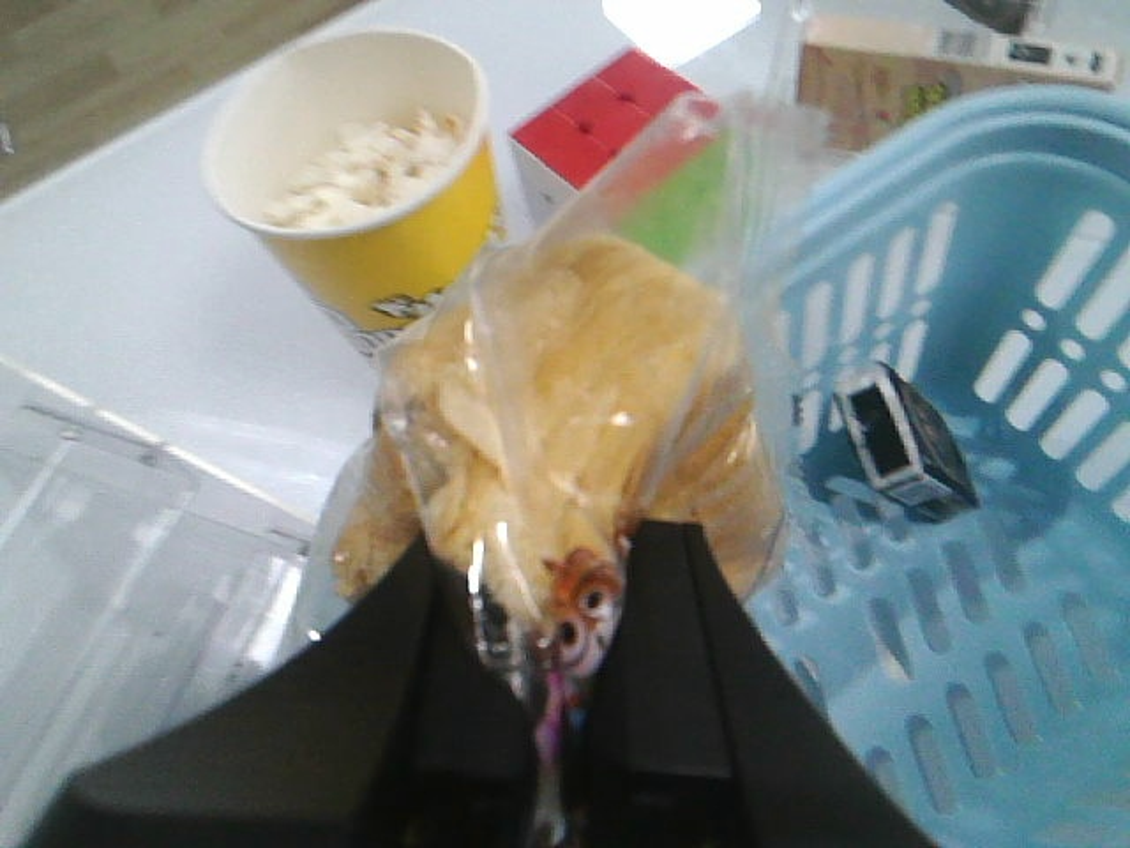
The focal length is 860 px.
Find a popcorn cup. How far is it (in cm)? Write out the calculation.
Pixel: (378, 269)
Edge pixels: (276, 257), (474, 61)
Span in pixels = √((474 - 276)² + (257 - 61)²) = 279 px
Physical span ≈ 11.5 cm
Distance from the camera = focal length · physical span / span in pixels = 860 · 11.5 / 279 = 35.4 cm
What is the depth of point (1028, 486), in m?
0.41
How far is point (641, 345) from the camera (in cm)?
11.9
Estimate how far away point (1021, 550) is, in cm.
39.5
